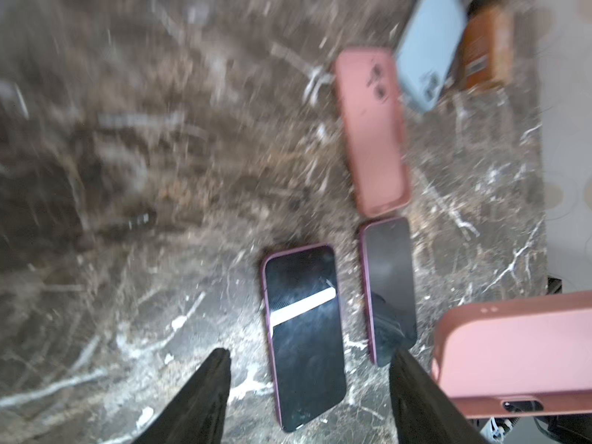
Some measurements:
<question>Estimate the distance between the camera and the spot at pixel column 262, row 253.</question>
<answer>20 centimeters</answer>
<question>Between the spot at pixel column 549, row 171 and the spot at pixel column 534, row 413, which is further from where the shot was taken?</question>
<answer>The spot at pixel column 549, row 171</answer>
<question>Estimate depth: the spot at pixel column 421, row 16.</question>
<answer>28 centimeters</answer>
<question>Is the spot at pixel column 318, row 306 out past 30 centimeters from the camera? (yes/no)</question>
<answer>No</answer>
